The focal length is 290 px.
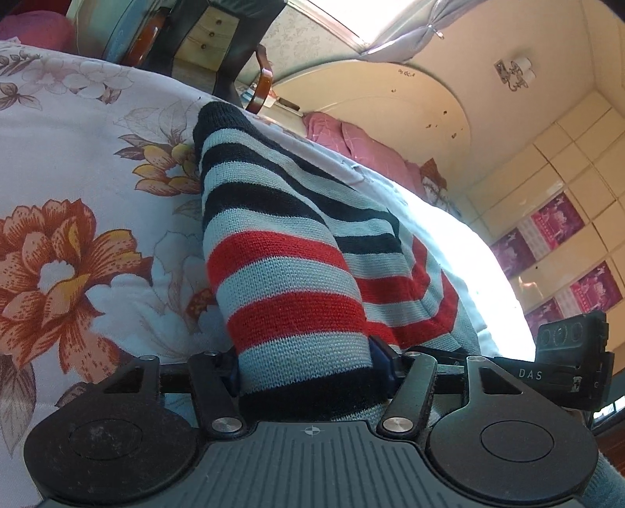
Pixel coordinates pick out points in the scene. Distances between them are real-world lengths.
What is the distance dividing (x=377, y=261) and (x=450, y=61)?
1886mm

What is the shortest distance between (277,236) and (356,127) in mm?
1769

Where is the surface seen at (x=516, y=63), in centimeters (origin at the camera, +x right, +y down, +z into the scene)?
(142.1, -144.1, 125.5)

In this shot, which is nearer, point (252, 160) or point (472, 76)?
point (252, 160)

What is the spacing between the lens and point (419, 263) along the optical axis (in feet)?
0.792

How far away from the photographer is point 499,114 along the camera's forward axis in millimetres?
1781

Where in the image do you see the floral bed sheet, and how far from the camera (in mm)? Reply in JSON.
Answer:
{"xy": [78, 218], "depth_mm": 119}

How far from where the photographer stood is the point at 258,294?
111mm

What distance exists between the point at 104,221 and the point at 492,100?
2.481m

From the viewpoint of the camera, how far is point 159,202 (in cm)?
16.3

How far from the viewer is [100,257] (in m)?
0.121

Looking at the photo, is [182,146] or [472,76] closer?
[182,146]

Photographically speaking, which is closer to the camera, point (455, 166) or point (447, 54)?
point (447, 54)

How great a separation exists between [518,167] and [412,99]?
1.653 meters

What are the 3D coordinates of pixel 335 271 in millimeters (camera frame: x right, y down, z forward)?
(10, 0, 131)

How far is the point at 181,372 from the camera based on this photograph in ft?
0.285

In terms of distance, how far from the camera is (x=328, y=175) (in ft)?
0.791

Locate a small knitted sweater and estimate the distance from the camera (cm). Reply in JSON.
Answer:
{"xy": [289, 269], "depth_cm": 11.7}

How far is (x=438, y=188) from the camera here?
2.193 metres
